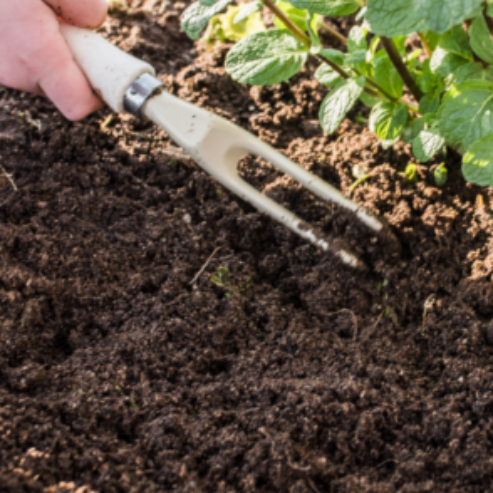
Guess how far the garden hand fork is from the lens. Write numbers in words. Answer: fifty-three centimetres
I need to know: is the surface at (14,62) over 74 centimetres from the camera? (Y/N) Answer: N
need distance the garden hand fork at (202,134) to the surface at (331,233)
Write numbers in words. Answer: ten centimetres
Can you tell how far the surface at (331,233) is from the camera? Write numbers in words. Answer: fifty-six centimetres
